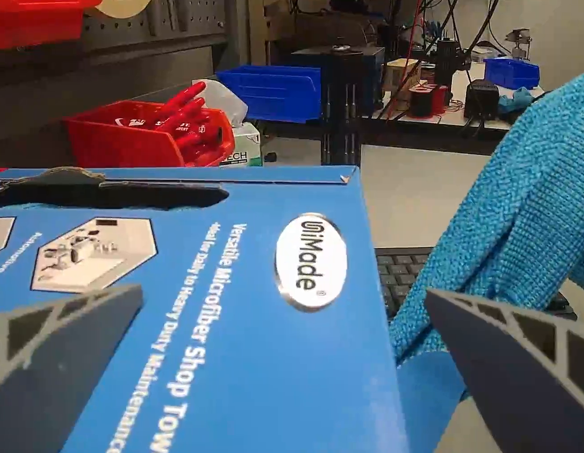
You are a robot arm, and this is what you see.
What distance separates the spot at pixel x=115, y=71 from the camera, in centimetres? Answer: 54.8 centimetres
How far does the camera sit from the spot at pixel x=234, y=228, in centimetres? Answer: 15.6 centimetres
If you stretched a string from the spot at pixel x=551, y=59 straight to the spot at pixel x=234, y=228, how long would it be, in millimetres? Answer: 2469 millimetres
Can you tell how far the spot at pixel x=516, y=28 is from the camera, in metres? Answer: 2.030 metres
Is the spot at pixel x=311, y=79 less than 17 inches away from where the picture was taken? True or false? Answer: False
